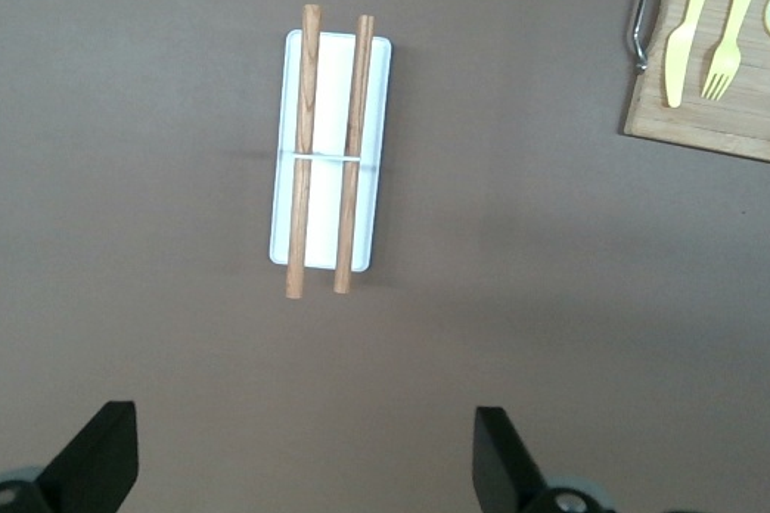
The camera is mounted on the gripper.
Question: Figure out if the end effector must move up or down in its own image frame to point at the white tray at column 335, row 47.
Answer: Up.

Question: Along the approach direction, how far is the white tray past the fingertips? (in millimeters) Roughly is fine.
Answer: 403 mm.

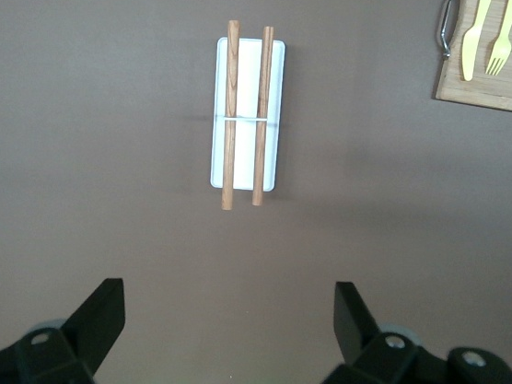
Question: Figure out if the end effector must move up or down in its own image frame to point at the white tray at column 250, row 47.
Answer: Up.

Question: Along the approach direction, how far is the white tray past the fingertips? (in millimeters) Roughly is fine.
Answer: 386 mm.

